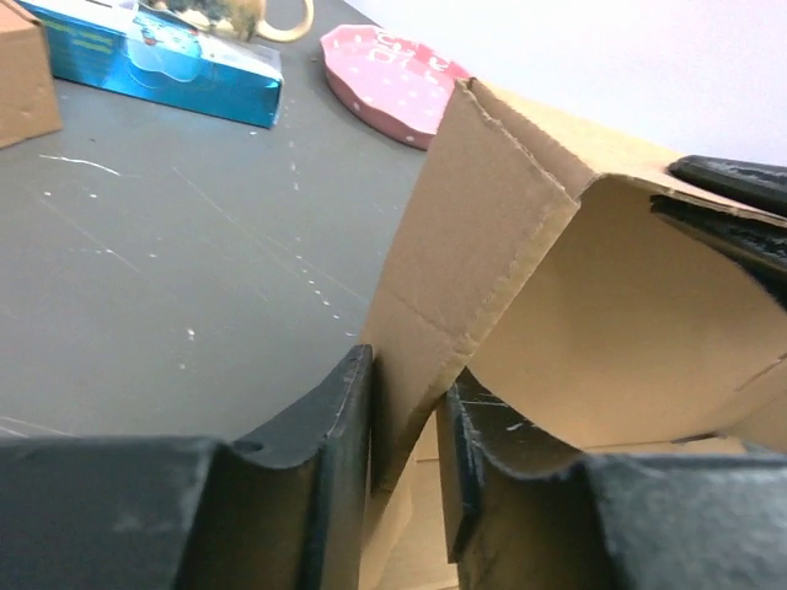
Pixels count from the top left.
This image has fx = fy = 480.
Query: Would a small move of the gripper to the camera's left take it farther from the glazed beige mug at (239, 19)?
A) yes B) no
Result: B) no
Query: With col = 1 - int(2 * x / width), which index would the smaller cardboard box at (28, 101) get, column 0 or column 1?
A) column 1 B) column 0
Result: A) column 1
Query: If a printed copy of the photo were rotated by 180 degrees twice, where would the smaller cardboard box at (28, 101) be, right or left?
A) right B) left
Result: B) left
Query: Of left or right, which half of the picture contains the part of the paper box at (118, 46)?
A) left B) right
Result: A) left
